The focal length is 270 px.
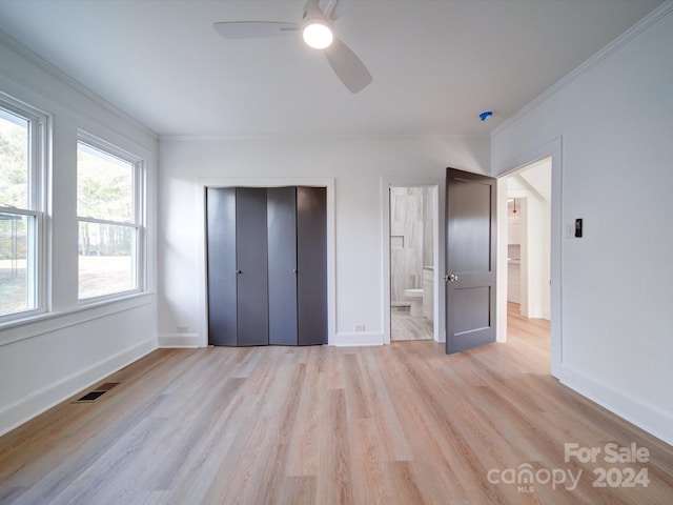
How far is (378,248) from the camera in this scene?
11.1ft

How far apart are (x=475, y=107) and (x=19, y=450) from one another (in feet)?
14.3

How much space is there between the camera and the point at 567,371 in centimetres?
233

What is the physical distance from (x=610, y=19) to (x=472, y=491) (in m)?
2.82

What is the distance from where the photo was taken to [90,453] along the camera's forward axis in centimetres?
159

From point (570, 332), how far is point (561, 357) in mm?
263

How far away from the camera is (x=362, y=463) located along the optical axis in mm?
1496

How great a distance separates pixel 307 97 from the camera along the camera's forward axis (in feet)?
8.25

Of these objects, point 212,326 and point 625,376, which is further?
point 212,326

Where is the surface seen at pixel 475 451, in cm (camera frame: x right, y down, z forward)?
(80, 115, 158)

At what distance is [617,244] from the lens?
76.0 inches

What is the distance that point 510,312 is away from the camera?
16.0 ft

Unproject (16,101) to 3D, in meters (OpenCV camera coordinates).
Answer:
(-2.26, -1.06, 1.93)

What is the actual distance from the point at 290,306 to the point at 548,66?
10.8 ft

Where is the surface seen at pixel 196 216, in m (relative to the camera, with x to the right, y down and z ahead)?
(-1.72, -0.44, 3.35)

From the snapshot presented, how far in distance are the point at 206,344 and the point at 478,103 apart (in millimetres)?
3997

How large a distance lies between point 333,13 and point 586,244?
8.00ft

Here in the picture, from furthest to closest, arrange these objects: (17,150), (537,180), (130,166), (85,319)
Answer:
(537,180) → (130,166) → (85,319) → (17,150)

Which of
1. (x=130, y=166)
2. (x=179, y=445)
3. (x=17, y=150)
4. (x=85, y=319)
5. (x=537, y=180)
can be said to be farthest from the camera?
(x=537, y=180)

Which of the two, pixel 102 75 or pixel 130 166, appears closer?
pixel 102 75

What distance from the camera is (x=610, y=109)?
1.97 m

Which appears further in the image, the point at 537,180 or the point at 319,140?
the point at 537,180

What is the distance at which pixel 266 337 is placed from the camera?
11.0 feet
